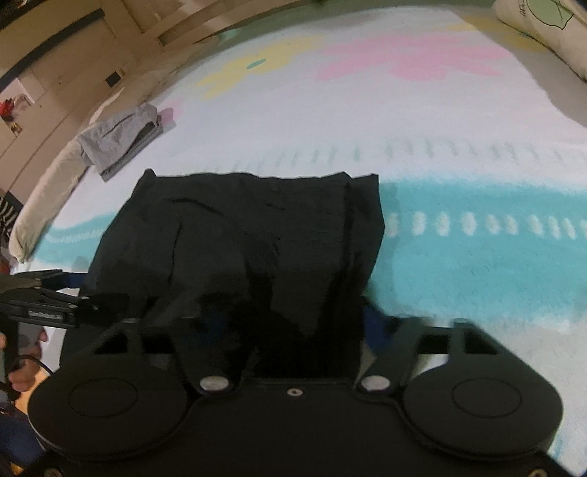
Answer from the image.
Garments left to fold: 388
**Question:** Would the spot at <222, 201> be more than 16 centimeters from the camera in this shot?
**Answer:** Yes

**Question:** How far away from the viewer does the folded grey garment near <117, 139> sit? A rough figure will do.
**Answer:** 47 centimeters

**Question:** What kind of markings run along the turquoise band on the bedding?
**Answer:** Rows of small, pale oval spots run along it.

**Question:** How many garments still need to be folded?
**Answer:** There are 388 garments left to fold.

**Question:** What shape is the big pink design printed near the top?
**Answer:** A flower with rounded petals

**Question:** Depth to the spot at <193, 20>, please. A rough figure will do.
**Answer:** 90 centimeters

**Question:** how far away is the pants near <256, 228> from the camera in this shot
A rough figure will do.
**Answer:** 18 centimeters

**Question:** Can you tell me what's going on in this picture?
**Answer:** A dark piece of clothing lies on a colorful patterned bedspread behind a black gripper, with a smaller grey folded cloth farther back and part of a person's hand at the left edge.

